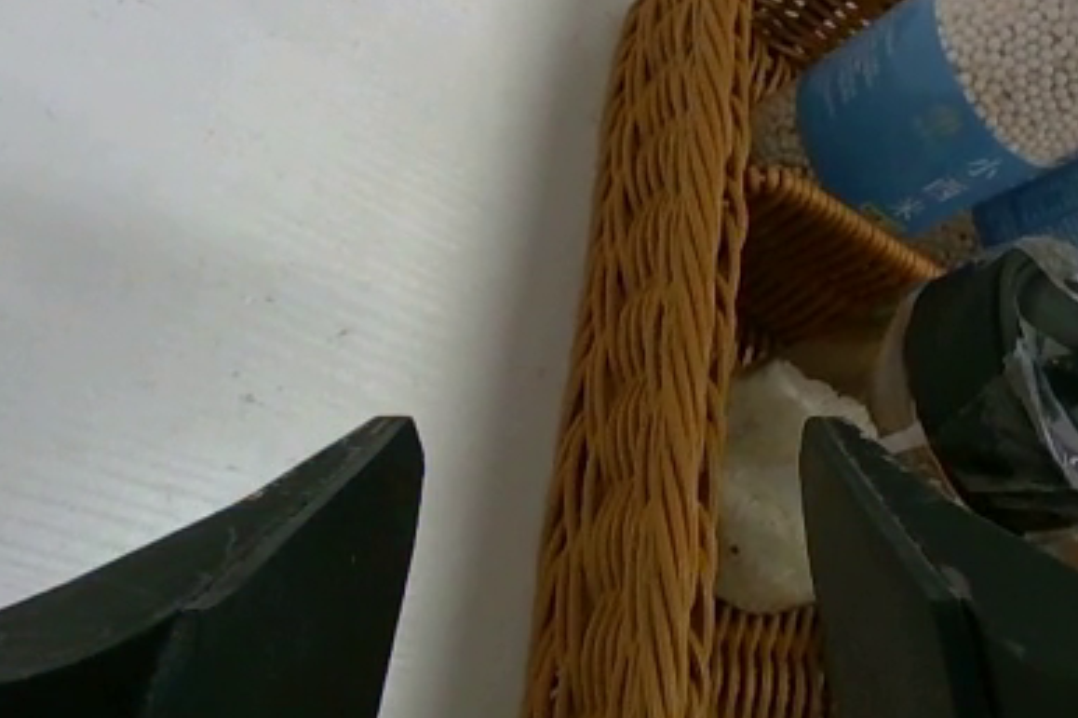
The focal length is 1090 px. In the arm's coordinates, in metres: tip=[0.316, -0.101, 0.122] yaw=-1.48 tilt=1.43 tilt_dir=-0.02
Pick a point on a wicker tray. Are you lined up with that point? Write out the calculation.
Wicker tray: pixel (666, 697)
Going straight down, the gripper lands at: (290, 604)
Gap right in the picture ≈ 0.049 m
Gap up in the picture ≈ -0.022 m
Picture right, in the arm's axes = (cos(yaw), sin(yaw)) = (cos(-1.48), sin(-1.48)) = (0.091, -0.996)
Picture up, in the arm's axes = (-sin(yaw), cos(yaw)) = (0.996, 0.091)
Move = gap right * picture right + gap up * picture up = 0.049 * (0.091, -0.996) + (-0.022) * (0.996, 0.091) = (-0.017, -0.051) m
New position = tip + move = (0.316, -0.101) + (-0.017, -0.051) = (0.299, -0.152) m
Distance to move = sqrt((-0.017)^2 + (-0.051)^2) = 0.054 m
Lined up (within 0.02 m)? 0.054 >= 0.02, so no
